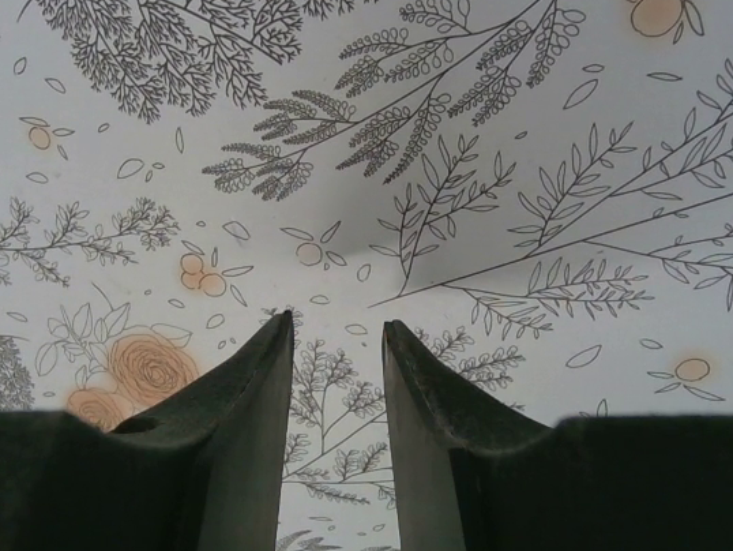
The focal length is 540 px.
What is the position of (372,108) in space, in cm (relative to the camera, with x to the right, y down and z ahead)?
(0.2, -4.4, 14.1)

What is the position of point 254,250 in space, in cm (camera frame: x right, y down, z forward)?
(-3.6, -0.8, 16.8)

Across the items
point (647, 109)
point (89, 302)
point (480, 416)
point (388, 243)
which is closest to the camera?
point (480, 416)

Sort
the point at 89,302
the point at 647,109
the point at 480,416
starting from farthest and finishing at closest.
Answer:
the point at 89,302
the point at 647,109
the point at 480,416

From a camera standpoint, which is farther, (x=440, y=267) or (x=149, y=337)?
(x=149, y=337)

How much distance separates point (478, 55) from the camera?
0.429 feet

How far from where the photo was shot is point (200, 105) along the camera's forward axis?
0.150m

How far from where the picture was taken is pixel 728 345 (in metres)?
0.153

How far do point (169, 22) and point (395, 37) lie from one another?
0.204 feet

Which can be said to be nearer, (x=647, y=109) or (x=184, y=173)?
(x=647, y=109)

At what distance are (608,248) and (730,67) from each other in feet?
0.163

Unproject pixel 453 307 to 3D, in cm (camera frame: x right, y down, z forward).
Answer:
(2.6, 1.0, 16.4)

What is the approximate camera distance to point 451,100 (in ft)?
0.449

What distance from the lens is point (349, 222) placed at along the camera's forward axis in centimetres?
15.8

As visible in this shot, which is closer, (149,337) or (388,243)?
(388,243)

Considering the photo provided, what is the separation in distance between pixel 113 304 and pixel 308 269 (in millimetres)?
77

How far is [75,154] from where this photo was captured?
0.165 meters

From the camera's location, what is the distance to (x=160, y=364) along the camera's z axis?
19.8 cm

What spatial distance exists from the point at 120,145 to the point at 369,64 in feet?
0.267

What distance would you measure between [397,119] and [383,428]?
107mm

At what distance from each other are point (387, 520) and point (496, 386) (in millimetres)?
78

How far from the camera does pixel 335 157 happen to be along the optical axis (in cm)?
14.9

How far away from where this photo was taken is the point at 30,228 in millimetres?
181
